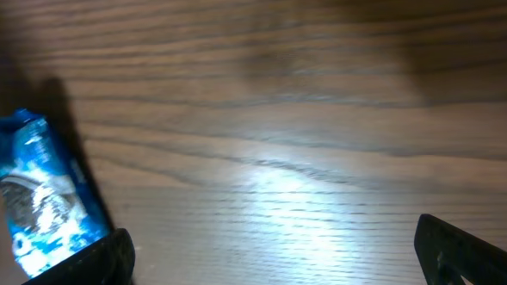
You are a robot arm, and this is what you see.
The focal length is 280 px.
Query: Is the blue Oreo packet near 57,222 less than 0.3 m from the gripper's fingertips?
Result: yes
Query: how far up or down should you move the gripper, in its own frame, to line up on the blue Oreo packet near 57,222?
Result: 0.054 m down
